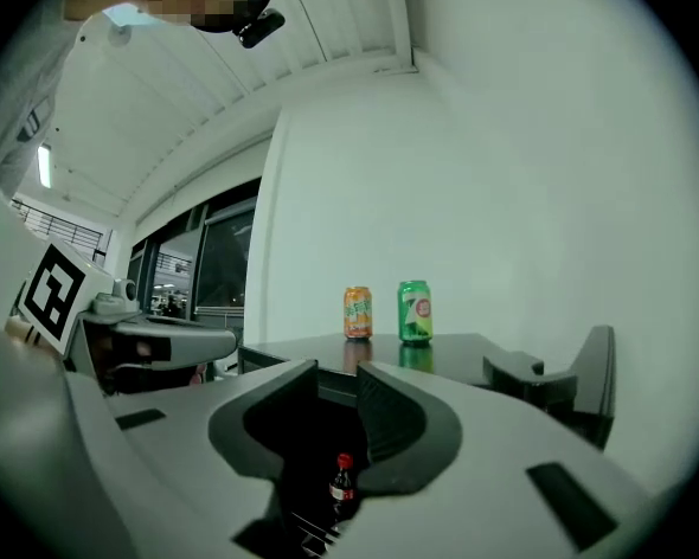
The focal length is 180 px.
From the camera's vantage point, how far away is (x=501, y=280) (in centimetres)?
49.3

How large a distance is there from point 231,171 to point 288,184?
3.262 ft

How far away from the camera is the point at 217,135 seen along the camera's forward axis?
3.787 feet

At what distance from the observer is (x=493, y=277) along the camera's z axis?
1.647 ft

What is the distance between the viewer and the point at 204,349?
0.113 metres

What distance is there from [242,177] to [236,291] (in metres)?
0.925

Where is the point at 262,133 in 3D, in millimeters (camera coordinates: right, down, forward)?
(-747, -1275, 1191)

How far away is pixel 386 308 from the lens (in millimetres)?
578

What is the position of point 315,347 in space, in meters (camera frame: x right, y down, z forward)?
(-0.057, 0.117, 0.294)

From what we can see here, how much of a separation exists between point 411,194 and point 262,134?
1474mm

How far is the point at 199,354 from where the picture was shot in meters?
0.109

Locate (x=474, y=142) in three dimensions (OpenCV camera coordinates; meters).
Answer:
(0.553, -0.593, 0.577)

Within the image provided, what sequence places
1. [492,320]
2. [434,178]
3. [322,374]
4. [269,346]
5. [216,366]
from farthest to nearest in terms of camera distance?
[216,366] → [434,178] → [492,320] → [269,346] → [322,374]

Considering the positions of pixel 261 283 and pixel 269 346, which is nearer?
pixel 269 346

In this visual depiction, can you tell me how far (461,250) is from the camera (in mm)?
545

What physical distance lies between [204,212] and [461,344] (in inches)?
76.95

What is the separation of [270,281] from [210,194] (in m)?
1.326

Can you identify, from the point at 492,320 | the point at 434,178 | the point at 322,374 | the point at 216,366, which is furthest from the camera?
the point at 216,366

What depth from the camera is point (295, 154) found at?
0.823m

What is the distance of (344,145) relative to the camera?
0.748 m

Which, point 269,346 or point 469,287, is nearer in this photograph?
point 269,346

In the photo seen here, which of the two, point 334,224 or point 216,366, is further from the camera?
point 216,366

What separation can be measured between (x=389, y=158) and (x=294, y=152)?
0.527 metres
